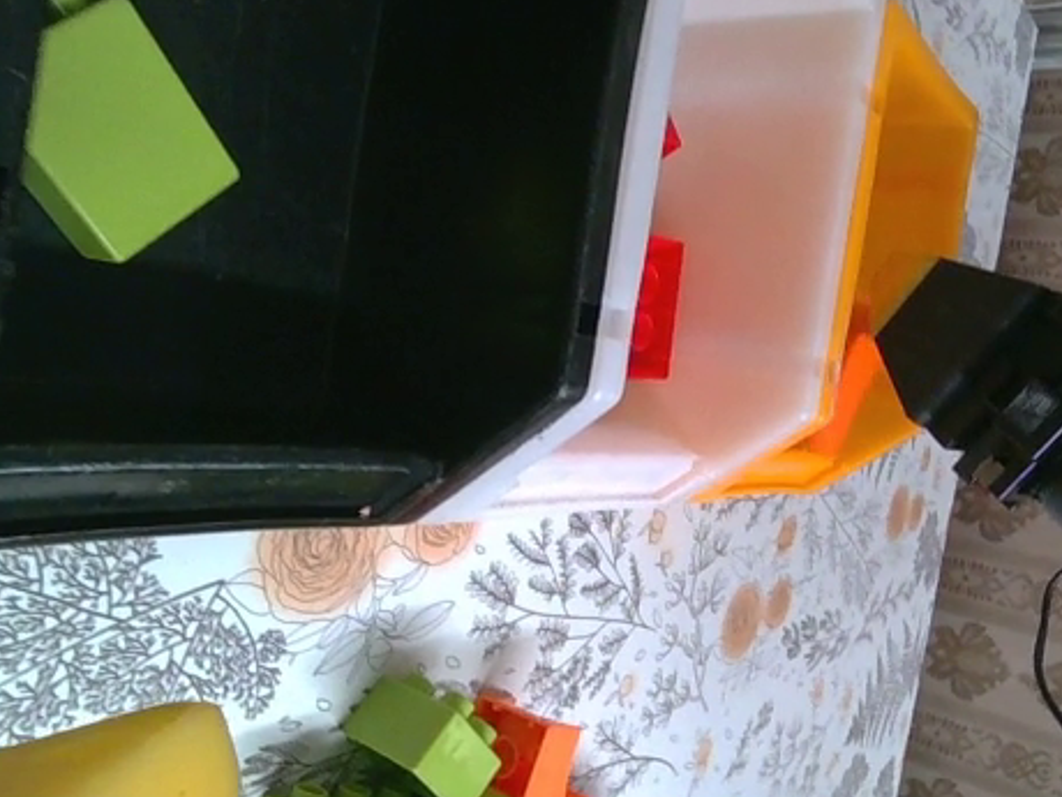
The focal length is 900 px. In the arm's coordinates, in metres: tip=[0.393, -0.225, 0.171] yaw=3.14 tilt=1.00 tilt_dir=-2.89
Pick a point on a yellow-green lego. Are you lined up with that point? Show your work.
Yellow-green lego: pixel (425, 731)
Where the gripper would land if it went straight down: (113, 522)
Gap right in the picture ≈ 0.074 m
Gap up in the picture ≈ -0.088 m
Picture right, in the arm's axes = (cos(yaw), sin(yaw)) = (cos(3.14), sin(3.14)) = (-1.000, 0.002)
Picture up, in the arm's axes = (-sin(yaw), cos(yaw)) = (-0.002, -1.000)
Move = gap right · picture right + gap up · picture up = 0.074 · (-1.000, 0.002) + (-0.088) · (-0.002, -1.000) = (-0.074, 0.088) m
Target = tip + move = (0.393, -0.225) + (-0.074, 0.088) = (0.319, -0.137) m
Distance to move = √((-0.074)² + 0.088²) = 0.115 m
Lined up (within 0.02 m)? 0.115 ≥ 0.02, so no
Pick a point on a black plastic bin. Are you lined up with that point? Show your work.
Black plastic bin: pixel (400, 31)
Where the gripper would land if it went straight down: (113, 522)
Gap right in the picture ≈ 0.092 m
Gap up in the picture ≈ 0.094 m
Picture right, in the arm's axes = (cos(yaw), sin(yaw)) = (cos(3.14), sin(3.14)) = (-1.000, 0.002)
Picture up, in the arm's axes = (-sin(yaw), cos(yaw)) = (-0.002, -1.000)
Move = gap right · picture right + gap up · picture up = 0.092 · (-1.000, 0.002) + 0.094 · (-0.002, -1.000) = (-0.092, -0.094) m
Target = tip + move = (0.393, -0.225) + (-0.092, -0.094) = (0.301, -0.319) m
Distance to move = √((-0.092)² + (-0.094)²) = 0.132 m
Lined up (within 0.02 m)? 0.132 ≥ 0.02, so no
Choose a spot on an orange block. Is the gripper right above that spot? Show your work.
Orange block: pixel (534, 747)
Where the gripper would land if it went straight down: (113, 522)
Gap right in the picture ≈ 0.115 m
Gap up in the picture ≈ -0.116 m
Picture right, in the arm's axes = (cos(yaw), sin(yaw)) = (cos(3.14), sin(3.14)) = (-1.000, 0.002)
Picture up, in the arm's axes = (-sin(yaw), cos(yaw)) = (-0.002, -1.000)
Move = gap right · picture right + gap up · picture up = 0.115 · (-1.000, 0.002) + (-0.116) · (-0.002, -1.000) = (-0.115, 0.116) m
Target = tip + move = (0.393, -0.225) + (-0.115, 0.116) = (0.278, -0.109) m
Distance to move = √((-0.115)² + 0.116²) = 0.163 m
Lined up (within 0.02 m)? 0.163 ≥ 0.02, so no
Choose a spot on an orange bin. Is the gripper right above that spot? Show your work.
Orange bin: pixel (924, 118)
Where the gripper would land if it went straight down: (113, 522)
Gap right in the picture ≈ 0.319 m
Gap up in the picture ≈ 0.081 m
Picture right, in the arm's axes = (cos(yaw), sin(yaw)) = (cos(3.14), sin(3.14)) = (-1.000, 0.002)
Picture up, in the arm's axes = (-sin(yaw), cos(yaw)) = (-0.002, -1.000)
Move = gap right · picture right + gap up · picture up = 0.319 · (-1.000, 0.002) + 0.081 · (-0.002, -1.000) = (-0.319, -0.080) m
Target = tip + move = (0.393, -0.225) + (-0.319, -0.080) = (0.074, -0.305) m
Distance to move = √((-0.319)² + (-0.080)²) = 0.329 m
Lined up (within 0.02 m)? 0.329 ≥ 0.02, so no
